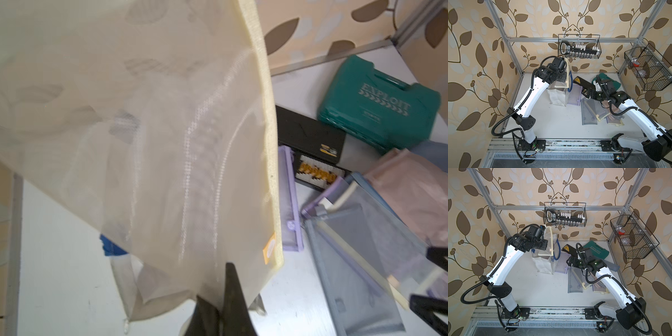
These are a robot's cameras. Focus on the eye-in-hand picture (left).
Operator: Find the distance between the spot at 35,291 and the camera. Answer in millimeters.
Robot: 411
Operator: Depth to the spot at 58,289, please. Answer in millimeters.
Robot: 413
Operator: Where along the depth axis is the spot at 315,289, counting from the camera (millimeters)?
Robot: 395
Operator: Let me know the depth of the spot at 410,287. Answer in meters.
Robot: 0.387
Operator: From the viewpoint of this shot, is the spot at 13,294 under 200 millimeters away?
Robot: No
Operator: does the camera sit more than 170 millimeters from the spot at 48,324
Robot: Yes
